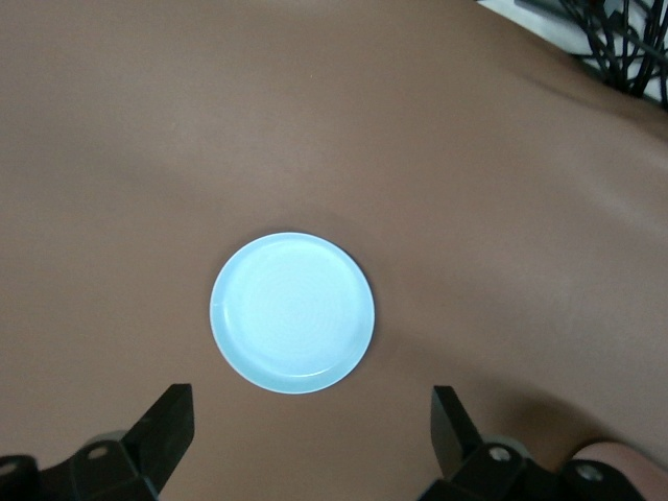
Which is the far one, the spot at pixel x=181, y=446 or the spot at pixel x=240, y=219? The spot at pixel x=240, y=219, I'd say.
From where this photo was taken, how far away is the spot at pixel x=128, y=473? It's about 9.4 cm away.
Compare the depth of the spot at pixel x=534, y=473 and the blue plate seen at x=293, y=310; which is closer to the camera? The spot at pixel x=534, y=473 is closer.
Which lies at the greater depth: the spot at pixel x=463, y=418 or the spot at pixel x=565, y=133? Farther: the spot at pixel x=565, y=133
